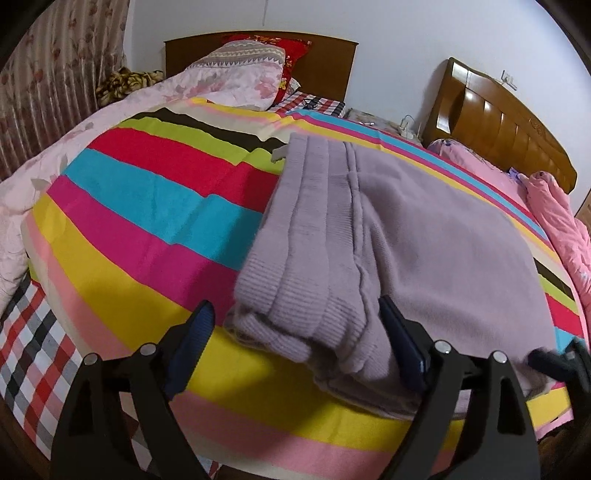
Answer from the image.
how far away is the lilac knit pants at (399, 236) from the camera in this shot
It may not be in the frame, in which case answer null. -> 12.8cm.
Point to a striped bedspread. It may not be in the frame, in which case answer null. -> (148, 207)
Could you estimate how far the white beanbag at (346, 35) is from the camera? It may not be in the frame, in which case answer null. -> null
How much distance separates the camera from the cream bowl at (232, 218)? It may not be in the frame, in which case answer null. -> null
